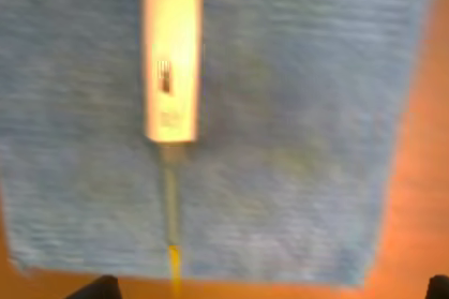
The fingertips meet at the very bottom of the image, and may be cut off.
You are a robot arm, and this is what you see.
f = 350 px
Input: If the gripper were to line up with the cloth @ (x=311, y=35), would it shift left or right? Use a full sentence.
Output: To grasp the cloth, the jaws have to slide right.
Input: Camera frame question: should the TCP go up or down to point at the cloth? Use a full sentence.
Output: To line up on the cloth, the camera view shows the gripper should go up.
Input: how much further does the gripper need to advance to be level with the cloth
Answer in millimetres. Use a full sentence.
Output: Only counting the approach direction, the cloth is forward of the fingertip plane by 186mm.
